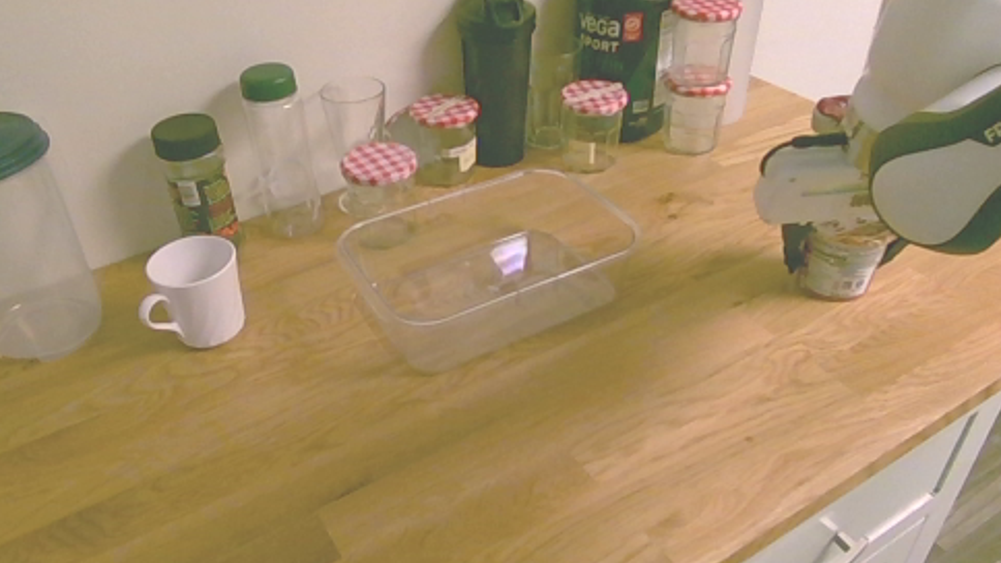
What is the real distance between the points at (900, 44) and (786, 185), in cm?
15.2
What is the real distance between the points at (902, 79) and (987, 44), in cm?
5.6
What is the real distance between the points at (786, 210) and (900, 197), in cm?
19.7
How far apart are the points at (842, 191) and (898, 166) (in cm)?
18.9
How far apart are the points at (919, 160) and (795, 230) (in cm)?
25.4
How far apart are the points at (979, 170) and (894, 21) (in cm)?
14.9
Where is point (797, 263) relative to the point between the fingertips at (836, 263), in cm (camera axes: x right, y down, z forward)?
-4.8, 0.0, -1.9
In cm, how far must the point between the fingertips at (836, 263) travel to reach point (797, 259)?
5.6
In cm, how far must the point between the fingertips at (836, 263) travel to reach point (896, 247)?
5.7
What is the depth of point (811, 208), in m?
0.72
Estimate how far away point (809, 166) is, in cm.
68.3
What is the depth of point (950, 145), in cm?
49.3
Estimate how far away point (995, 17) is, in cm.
52.9
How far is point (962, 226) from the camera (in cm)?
50.8
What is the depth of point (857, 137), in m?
0.66
